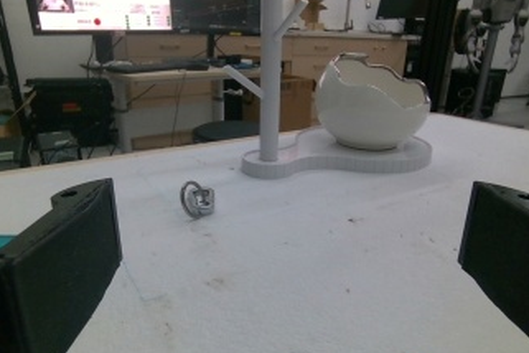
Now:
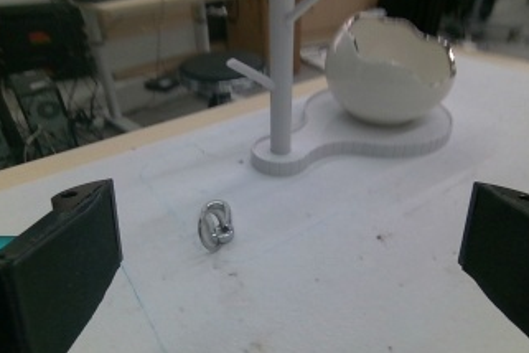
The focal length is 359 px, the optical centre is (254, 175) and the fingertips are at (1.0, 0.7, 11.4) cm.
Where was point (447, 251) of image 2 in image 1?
[415, 232]
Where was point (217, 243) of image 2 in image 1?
[197, 212]
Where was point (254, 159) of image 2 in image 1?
[244, 164]
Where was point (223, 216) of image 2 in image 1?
[206, 195]
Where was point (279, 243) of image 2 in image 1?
[255, 218]
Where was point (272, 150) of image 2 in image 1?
[261, 158]
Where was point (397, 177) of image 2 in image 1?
[375, 185]
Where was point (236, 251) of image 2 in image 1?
[214, 221]
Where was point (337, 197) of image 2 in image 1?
[316, 193]
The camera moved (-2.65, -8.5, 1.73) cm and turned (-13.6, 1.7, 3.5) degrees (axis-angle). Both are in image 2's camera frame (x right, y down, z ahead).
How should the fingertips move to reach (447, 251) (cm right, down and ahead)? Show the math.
In image 1: (415, 232)
Lens distortion: small
Without the rotation = (415, 232) rotated by (13.6, -1.7, -3.5) degrees = (402, 137)
Shift in y = 137 − 251 = -114 px
Pixels from centre = 137 − 175 = -38 px
Depth = (focal length × move down − pixels from centre × move ahead) / shift = (359 × (-8.5) − (-38) × 1.73) / (-114) = (-3051.5 − (-65.74)) / (-114) = -2985.76 / (-114) = 26.2 cm
Right of the camera ≈ 14.3 cm
Down from the camera ≈ 5.6 cm
Offset = (right, down, depth) − fingertips = (14.3, 5.6, 26.2) − (1.0, 0.7, 11.4) = (13.3, 4.9, 14.8) cm
Would closing now pinch that exact spot? no
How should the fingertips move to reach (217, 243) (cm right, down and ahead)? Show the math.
In image 1: (197, 212)
Lens distortion: small
Without the rotation = (197, 212) rotated by (13.6, -1.7, -3.5) degrees = (186, 130)
Shift in y = 130 − 243 = -113 px
Pixels from centre = 130 − 175 = -45 px
Depth = (focal length × move down − pixels from centre × move ahead) / shift = (359 × (-8.5) − (-45) × 1.73) / (-113) = (-3051.5 − (-77.85)) / (-113) = -2973.65 / (-113) = 26.3 cm
Right of the camera = (x − centre x) × depth / focal length = (217 − 254) × 26.3 / 359 = -2.7 cm
Down from the camera = (y − centre y) × depth / focal length = (243 − 175) × 26.3 / 359 = 5.0 cm
Offset = (right, down, depth) − fingertips = (-2.7, 5.0, 26.3) − (1.0, 0.7, 11.4) = (-3.7, 4.3, 14.9) cm
Would closing now pinch that exact spot? no
